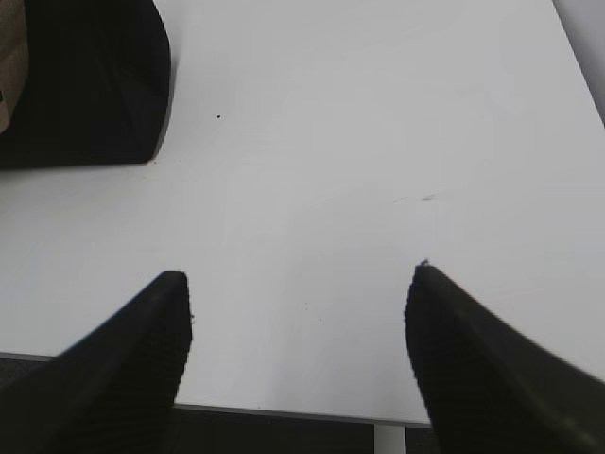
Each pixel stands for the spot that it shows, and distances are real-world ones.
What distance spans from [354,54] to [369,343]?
0.317 meters

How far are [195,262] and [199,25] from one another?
11.91 inches

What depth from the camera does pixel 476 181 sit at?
0.417 m

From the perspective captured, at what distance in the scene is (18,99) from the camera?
36.4 cm

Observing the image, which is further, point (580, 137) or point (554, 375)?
point (580, 137)

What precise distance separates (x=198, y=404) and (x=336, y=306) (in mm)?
118

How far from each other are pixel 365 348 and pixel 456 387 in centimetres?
25.4

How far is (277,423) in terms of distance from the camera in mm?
339

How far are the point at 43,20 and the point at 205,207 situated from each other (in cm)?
18.0

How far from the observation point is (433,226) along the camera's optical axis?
0.392 m

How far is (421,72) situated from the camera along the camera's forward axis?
1.621 feet

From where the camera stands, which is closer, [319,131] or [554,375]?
[554,375]

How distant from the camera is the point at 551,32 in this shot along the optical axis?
52.9 cm

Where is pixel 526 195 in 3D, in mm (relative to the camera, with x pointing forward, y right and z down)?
(409, 194, -13)

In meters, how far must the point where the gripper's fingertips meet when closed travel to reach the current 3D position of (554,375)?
0.063

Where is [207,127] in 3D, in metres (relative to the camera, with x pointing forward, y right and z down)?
(0.451, -0.094, -0.080)

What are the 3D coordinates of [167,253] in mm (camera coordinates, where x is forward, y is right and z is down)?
(377, -111, 36)

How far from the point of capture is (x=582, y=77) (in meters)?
0.494

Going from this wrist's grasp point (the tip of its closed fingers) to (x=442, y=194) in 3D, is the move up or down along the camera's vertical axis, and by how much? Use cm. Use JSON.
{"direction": "up", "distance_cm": 3.9}

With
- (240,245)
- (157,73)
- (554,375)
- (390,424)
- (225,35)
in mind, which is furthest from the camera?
(225,35)

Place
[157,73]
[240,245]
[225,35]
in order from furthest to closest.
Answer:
[225,35] → [157,73] → [240,245]

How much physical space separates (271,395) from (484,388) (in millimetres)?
266

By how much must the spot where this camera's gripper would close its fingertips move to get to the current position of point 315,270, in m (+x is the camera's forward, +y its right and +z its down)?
(0.249, 0.010, 0.023)

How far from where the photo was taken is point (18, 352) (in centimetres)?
33.4

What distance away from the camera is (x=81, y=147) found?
0.405 m

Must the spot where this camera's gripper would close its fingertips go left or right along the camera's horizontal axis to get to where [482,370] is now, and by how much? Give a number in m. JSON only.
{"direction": "right", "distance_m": 0.031}

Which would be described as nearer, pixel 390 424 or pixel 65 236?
pixel 390 424
